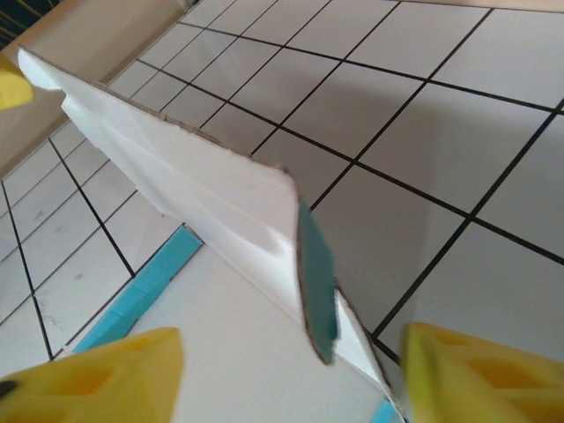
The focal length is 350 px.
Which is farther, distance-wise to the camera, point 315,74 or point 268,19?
point 268,19

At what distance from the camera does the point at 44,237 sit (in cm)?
41.9

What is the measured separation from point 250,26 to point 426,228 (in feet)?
1.327

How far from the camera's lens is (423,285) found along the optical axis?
0.213 metres

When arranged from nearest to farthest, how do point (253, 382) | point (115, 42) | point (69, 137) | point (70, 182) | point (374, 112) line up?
point (253, 382), point (374, 112), point (70, 182), point (69, 137), point (115, 42)

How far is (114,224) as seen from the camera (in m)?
0.376

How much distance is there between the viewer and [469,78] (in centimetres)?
28.2

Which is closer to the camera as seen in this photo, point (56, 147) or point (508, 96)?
point (508, 96)

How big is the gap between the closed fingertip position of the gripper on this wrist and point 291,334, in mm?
145

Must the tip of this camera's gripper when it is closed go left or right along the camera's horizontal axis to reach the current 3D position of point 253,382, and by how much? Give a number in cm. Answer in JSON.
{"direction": "left", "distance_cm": 2.0}

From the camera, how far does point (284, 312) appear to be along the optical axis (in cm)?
24.1

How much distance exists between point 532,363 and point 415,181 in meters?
0.200

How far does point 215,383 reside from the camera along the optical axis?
0.234 metres

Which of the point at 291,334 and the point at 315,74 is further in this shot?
the point at 315,74

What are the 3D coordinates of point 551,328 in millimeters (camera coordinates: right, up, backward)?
(138, -58, -176)

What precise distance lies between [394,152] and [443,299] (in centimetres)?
12.1

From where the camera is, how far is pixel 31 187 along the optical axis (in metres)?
0.507

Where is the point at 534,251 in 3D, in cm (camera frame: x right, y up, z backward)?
(14.5, -2.1, -19.7)

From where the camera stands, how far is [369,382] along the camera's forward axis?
7.75 inches

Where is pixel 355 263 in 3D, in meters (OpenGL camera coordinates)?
(0.051, -0.033, -0.239)

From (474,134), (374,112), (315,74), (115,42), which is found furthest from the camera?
(115,42)

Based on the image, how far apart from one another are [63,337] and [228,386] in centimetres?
18.6

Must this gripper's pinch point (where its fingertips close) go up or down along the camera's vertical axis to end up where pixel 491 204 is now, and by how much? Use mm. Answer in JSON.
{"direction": "up", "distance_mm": 41}

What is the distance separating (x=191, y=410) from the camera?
231 mm

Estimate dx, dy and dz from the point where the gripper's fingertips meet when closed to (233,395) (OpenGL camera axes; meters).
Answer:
(-0.034, -0.083, -0.132)

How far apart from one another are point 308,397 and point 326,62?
322 millimetres

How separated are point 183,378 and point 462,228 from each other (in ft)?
0.706
